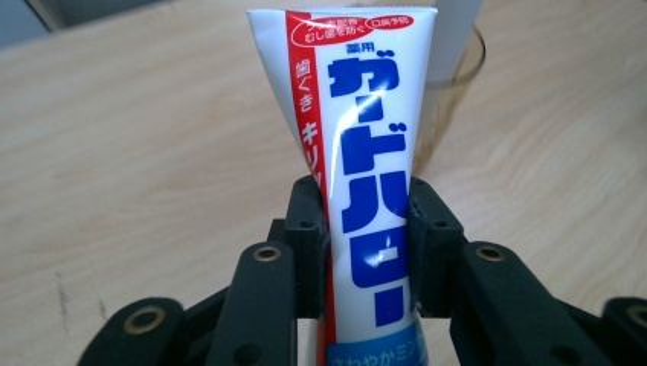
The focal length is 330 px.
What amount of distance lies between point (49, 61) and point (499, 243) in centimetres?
43.0

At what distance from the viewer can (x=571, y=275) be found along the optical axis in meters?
0.222

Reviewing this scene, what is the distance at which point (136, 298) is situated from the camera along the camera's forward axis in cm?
20.9

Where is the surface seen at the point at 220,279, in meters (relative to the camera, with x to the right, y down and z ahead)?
(-0.068, 0.063, 0.216)

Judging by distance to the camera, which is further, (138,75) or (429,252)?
(138,75)

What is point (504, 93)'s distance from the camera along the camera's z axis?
31.1 cm

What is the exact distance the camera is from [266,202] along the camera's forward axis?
24.6cm

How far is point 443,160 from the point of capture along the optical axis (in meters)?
0.269

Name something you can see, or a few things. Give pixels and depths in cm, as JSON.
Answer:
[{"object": "tube", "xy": [366, 189], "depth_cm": 8.6}]

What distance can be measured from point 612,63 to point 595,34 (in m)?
0.048

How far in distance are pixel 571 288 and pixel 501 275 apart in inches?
8.16

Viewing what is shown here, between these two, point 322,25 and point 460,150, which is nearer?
point 322,25

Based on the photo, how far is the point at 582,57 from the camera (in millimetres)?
341

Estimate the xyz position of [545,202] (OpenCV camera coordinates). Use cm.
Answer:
(16.9, 1.4, 25.1)

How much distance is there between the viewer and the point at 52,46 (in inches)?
12.94

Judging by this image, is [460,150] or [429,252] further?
[460,150]

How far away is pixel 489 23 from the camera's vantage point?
367mm

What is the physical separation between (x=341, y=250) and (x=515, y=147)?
0.832 feet
